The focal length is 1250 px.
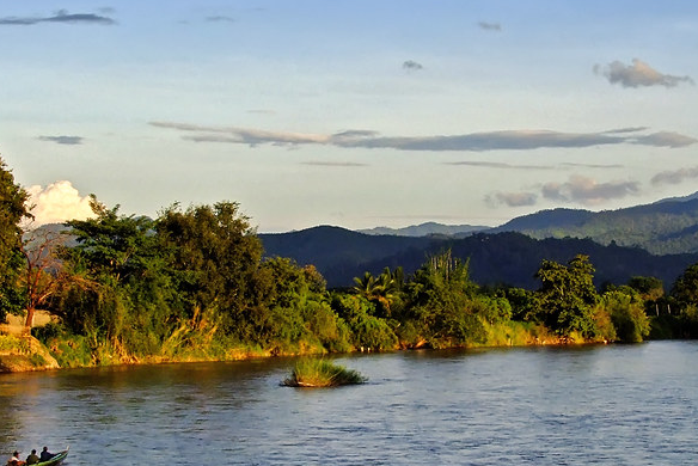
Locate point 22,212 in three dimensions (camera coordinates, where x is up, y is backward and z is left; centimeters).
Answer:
(121, -7583, 1940)

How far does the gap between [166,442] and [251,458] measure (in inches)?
190

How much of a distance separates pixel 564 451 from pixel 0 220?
4075 centimetres

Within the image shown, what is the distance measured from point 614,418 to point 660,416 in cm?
222

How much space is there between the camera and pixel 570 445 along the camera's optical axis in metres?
44.2

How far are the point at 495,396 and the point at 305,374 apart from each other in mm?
11002

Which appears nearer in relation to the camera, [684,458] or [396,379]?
[684,458]

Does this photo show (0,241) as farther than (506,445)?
Yes

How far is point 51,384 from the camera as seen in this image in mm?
69219

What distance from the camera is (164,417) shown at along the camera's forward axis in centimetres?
5297

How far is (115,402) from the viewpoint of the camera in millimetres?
59382

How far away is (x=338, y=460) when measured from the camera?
1589 inches

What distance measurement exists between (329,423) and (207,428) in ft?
16.6

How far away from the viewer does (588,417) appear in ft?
175

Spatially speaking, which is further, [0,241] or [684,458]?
[0,241]

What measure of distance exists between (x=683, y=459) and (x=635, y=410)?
1619 cm

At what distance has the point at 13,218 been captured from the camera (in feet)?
247

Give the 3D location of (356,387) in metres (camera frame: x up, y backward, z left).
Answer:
(-8.55, -68.72, -0.43)

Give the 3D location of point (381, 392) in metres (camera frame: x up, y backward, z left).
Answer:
(-8.37, -65.19, -1.72)

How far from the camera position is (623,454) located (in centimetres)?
4155

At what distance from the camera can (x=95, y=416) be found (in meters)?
53.1
